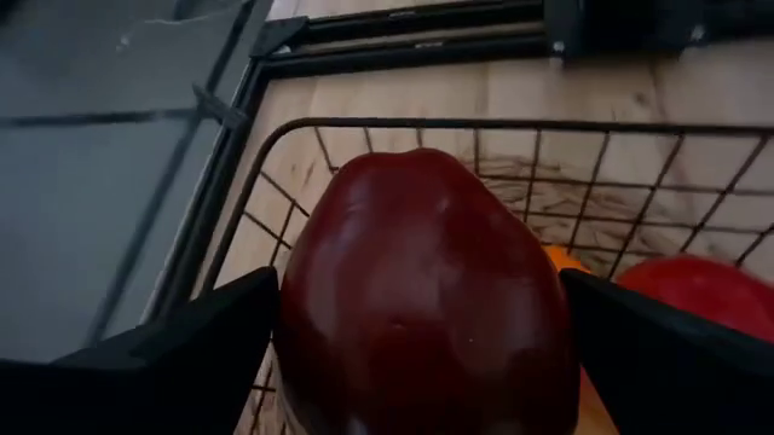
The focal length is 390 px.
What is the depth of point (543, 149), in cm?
32.3
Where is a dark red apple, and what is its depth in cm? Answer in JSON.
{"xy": [423, 296], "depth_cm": 7.9}
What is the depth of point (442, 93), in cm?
37.8
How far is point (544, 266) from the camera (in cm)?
9.1
